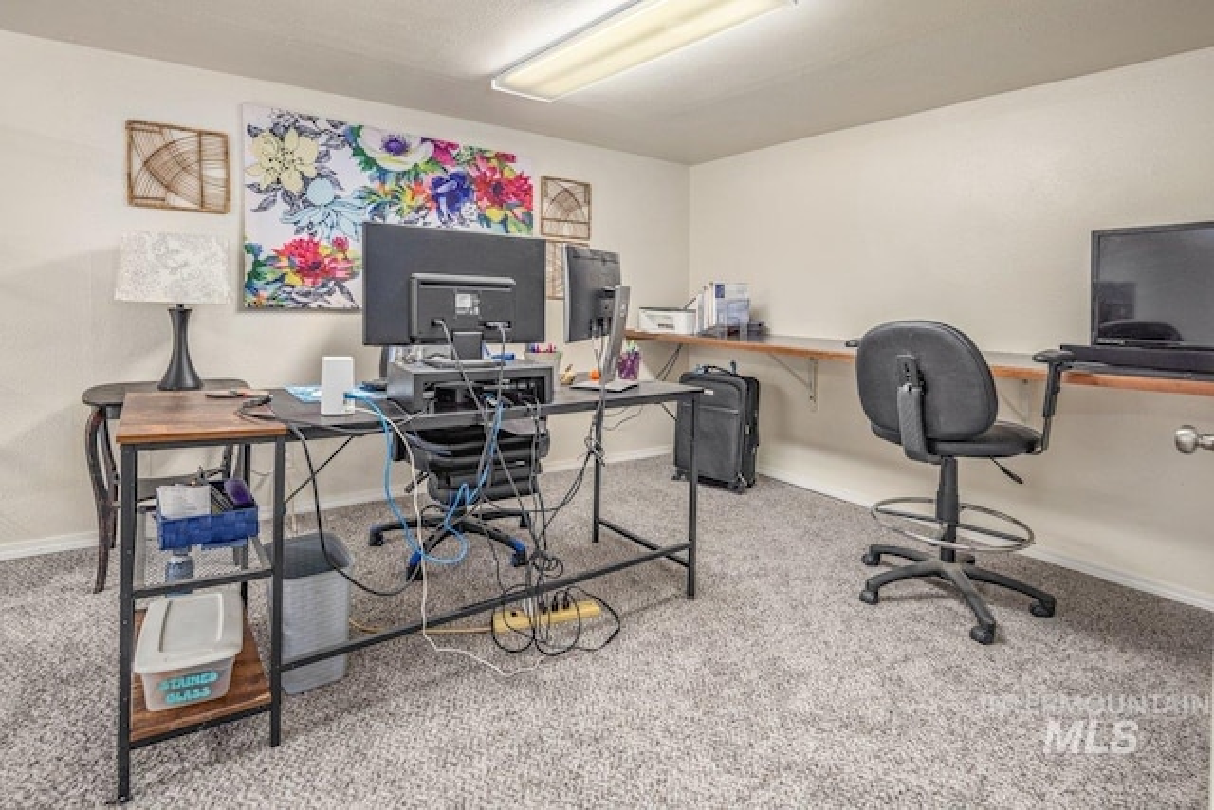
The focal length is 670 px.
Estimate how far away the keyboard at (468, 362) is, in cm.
201.8
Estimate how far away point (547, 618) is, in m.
2.363
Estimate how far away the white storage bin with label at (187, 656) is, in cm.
165.0
